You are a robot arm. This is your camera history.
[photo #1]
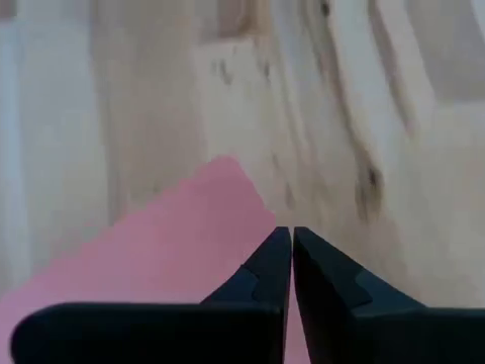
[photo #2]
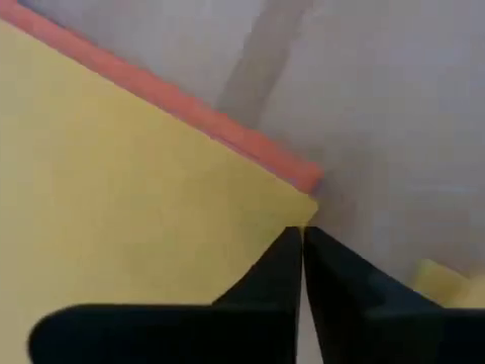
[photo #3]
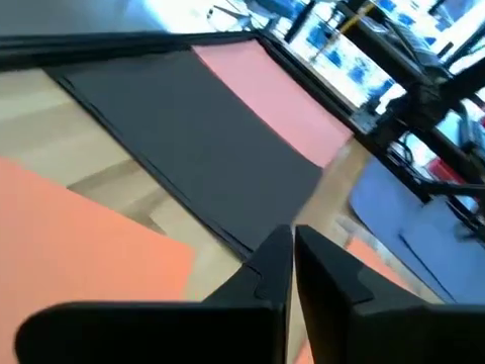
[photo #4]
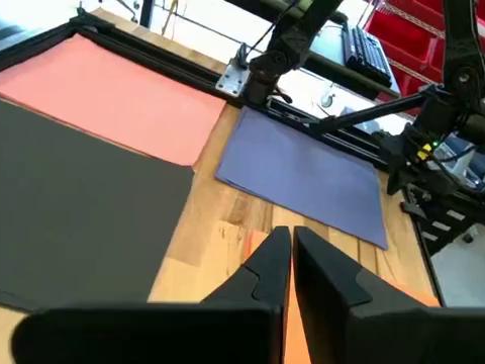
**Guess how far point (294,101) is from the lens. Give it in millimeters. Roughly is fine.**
761 mm

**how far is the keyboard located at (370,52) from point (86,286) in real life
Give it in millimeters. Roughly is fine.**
1092 mm

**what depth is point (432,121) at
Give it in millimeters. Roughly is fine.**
550 mm

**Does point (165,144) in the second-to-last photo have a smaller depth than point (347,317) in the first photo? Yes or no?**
No

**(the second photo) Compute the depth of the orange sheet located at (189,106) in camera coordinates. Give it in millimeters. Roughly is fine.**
117 mm

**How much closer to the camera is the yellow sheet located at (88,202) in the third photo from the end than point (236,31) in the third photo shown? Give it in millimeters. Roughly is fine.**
566 mm

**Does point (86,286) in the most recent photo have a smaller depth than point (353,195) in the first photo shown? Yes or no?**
No

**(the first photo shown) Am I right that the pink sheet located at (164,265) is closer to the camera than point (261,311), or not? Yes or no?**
No

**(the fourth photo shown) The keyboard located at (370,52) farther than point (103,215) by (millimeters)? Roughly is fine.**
688 mm

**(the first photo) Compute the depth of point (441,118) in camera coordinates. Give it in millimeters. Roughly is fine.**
178 mm

